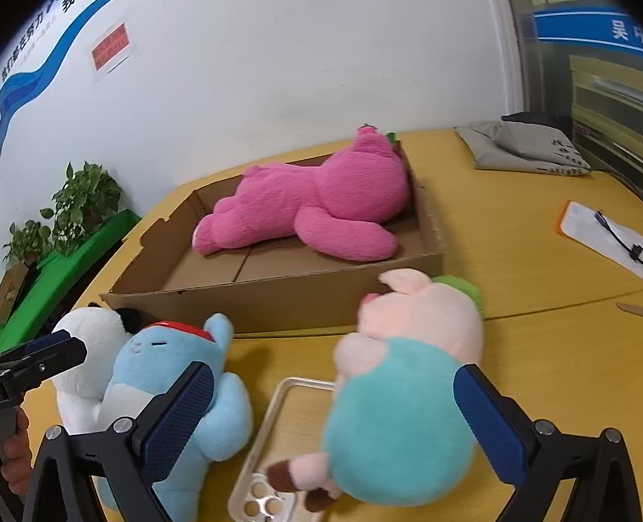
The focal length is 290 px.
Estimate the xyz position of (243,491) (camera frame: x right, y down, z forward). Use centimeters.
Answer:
(-7.0, 19.4, 18.1)

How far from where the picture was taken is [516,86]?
67.8 cm

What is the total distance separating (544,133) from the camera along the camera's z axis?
52.1cm

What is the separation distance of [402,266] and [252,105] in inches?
35.49

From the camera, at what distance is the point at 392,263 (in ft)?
0.789

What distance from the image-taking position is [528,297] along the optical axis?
0.262 m

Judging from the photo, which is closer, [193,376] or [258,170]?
[193,376]

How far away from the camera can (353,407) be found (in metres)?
0.145

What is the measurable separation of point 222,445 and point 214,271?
30.4 centimetres

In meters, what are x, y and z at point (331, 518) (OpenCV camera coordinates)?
(0.005, 0.194, 0.154)

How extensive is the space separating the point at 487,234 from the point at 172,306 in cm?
42.5

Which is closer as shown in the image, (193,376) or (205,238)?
(193,376)

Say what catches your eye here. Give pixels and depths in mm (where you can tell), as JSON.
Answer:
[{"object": "pink pig plush", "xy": [405, 395], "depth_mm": 138}, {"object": "clear phone case", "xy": [286, 513]}]

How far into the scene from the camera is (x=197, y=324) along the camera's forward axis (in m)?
0.319

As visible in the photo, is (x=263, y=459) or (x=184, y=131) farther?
(x=184, y=131)

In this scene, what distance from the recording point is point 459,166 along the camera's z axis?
566 millimetres

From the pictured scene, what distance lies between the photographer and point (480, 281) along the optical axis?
30.2 cm

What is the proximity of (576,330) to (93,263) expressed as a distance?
152.4 centimetres
